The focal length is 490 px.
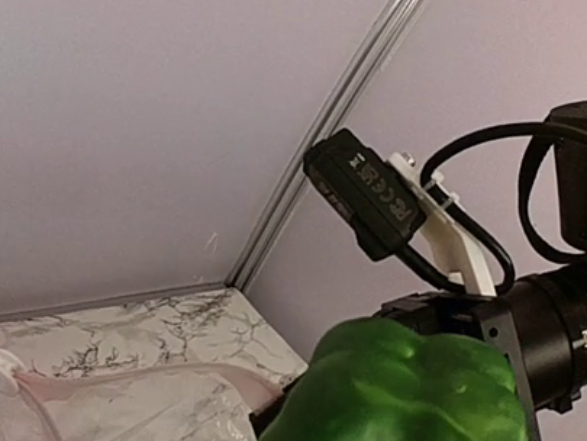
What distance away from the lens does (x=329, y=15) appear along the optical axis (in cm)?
65.0

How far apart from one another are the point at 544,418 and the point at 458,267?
21.62 inches

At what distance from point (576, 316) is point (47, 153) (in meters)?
0.507

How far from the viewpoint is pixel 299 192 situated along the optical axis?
81.6 cm

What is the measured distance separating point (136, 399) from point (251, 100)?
0.409 meters

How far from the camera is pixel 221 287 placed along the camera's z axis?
83.4 centimetres

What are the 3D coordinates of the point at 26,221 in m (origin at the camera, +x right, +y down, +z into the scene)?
(-0.308, -0.006, 0.510)

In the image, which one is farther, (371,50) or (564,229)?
(371,50)

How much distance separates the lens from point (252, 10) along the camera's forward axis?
56.1 centimetres

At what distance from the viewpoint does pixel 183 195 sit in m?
0.675

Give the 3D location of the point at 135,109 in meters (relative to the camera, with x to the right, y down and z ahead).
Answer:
(-0.182, -0.129, 0.537)

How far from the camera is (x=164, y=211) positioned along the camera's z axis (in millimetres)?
668

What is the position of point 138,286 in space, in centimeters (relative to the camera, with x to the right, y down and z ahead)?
(-23.6, 9.5, 71.3)

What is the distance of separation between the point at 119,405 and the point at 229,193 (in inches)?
14.07

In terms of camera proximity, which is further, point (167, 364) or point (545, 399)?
point (167, 364)

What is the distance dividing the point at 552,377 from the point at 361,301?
0.581 m

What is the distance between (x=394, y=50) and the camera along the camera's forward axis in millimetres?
728

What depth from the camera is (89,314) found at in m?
0.617

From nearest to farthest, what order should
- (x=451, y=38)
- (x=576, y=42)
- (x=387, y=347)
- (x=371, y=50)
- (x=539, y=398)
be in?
(x=387, y=347), (x=539, y=398), (x=576, y=42), (x=451, y=38), (x=371, y=50)

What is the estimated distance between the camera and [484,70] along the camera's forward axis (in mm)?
641

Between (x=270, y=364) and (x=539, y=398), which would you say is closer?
(x=539, y=398)

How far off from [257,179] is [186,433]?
400mm

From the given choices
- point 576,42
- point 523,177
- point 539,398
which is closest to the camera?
point 539,398
